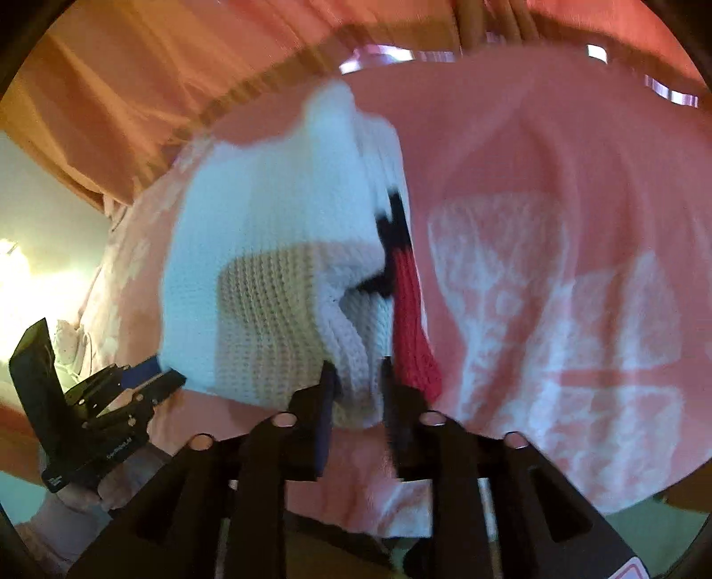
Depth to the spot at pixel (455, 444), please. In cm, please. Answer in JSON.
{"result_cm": 6.6}
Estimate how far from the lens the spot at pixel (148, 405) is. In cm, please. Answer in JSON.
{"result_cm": 15.7}
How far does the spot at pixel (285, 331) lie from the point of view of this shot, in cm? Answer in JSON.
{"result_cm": 13.4}
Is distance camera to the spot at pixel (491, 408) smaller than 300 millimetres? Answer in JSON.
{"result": true}
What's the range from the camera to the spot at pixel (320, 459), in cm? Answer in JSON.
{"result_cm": 6.8}
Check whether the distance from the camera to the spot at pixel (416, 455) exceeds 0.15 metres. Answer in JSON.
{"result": false}
